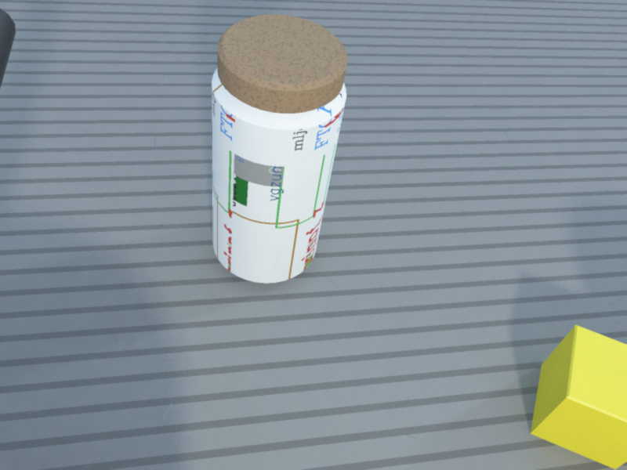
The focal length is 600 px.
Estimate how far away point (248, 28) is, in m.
0.264
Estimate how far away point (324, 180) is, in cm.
29.5
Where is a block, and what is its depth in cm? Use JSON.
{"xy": [585, 397], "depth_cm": 27.3}
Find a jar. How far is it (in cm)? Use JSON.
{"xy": [273, 142], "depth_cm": 25.9}
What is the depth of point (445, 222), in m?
0.393
